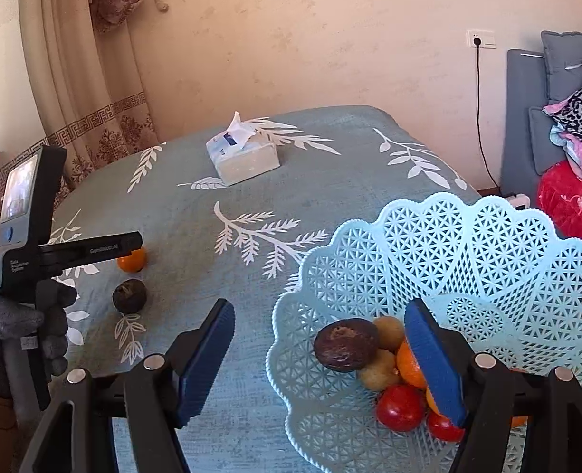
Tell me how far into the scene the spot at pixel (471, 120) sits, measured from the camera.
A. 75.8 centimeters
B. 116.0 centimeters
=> B. 116.0 centimeters
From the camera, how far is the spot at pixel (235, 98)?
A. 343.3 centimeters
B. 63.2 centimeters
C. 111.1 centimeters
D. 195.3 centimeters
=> C. 111.1 centimeters
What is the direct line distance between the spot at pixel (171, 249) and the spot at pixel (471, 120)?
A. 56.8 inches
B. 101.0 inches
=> A. 56.8 inches
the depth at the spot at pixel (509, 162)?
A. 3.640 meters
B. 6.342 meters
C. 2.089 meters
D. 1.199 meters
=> D. 1.199 meters
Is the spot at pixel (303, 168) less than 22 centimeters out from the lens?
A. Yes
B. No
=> B. No
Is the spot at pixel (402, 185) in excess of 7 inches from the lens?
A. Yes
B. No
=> A. Yes
